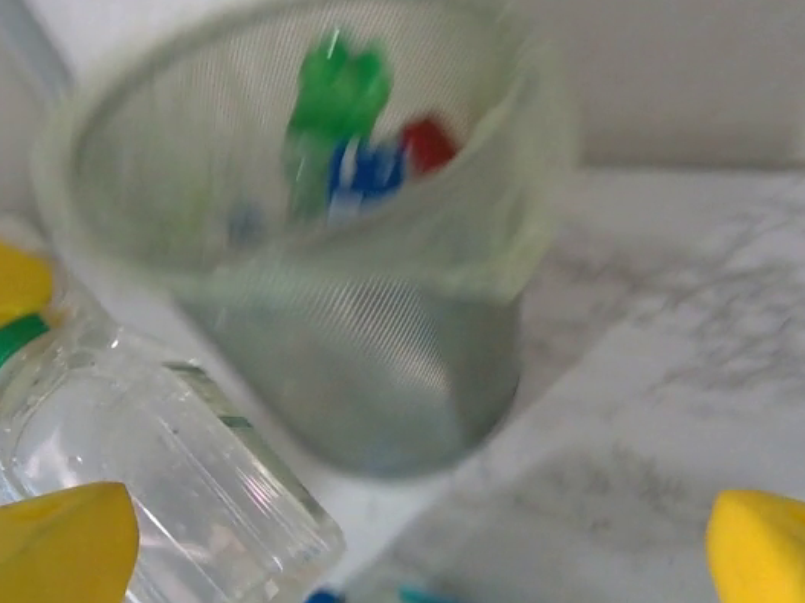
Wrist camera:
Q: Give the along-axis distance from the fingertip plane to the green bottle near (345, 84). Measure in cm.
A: Roughly 33.4 centimetres ahead of the tips.
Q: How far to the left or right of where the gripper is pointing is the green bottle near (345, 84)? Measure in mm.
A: 51 millimetres to the left, roughly.
